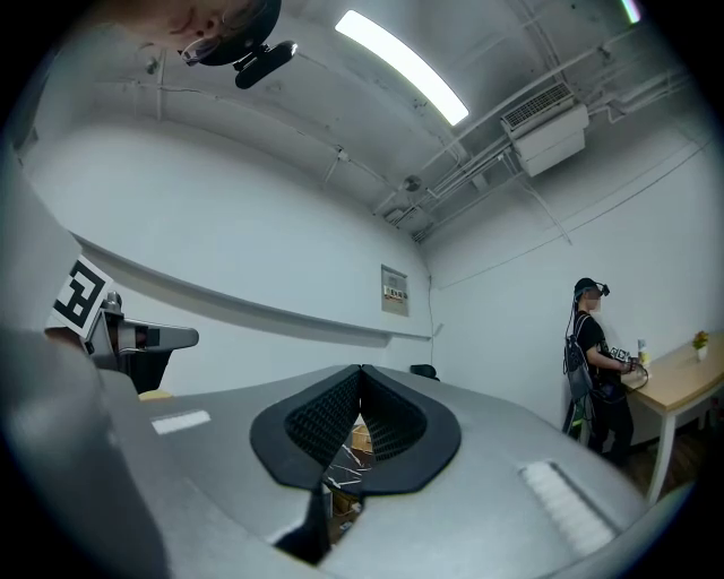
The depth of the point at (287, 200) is 1.43 metres.
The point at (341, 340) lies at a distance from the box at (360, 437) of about 0.85 metres.
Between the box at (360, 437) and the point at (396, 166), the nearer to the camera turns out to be the box at (360, 437).
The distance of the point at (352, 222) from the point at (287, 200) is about 0.73 metres.
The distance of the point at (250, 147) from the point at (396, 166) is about 1.69 metres.
